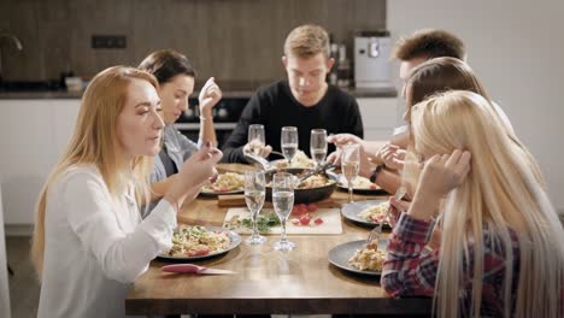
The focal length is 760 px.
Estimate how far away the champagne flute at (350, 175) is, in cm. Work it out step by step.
Edge pixels: (350, 144), (350, 202)
Real size: about 19.7 cm
Apparent size = 202 - 144 = 58 px
Distance from the camera = focal length * real size / apparent size = 760 * 19.7 / 58 = 258.1 cm
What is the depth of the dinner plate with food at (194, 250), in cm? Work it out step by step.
Edge pixels: (157, 256), (240, 238)
Real size: about 23.8 cm
Apparent size = sqrt((240 - 157)^2 + (256 - 238)^2) = 85 px
Distance from the camera = focal length * real size / apparent size = 760 * 23.8 / 85 = 212.8 cm
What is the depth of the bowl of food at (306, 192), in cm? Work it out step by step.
Edge pixels: (266, 186), (336, 185)
Real size: about 24.6 cm
Apparent size = sqrt((336 - 266)^2 + (186 - 185)^2) = 70 px
Distance from the camera = focal length * real size / apparent size = 760 * 24.6 / 70 = 267.1 cm
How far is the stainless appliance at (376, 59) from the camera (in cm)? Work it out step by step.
Edge pixels: (373, 31), (373, 88)
Real size: about 37.4 cm
Apparent size = 88 - 31 = 57 px
Distance from the camera = focal length * real size / apparent size = 760 * 37.4 / 57 = 498.7 cm
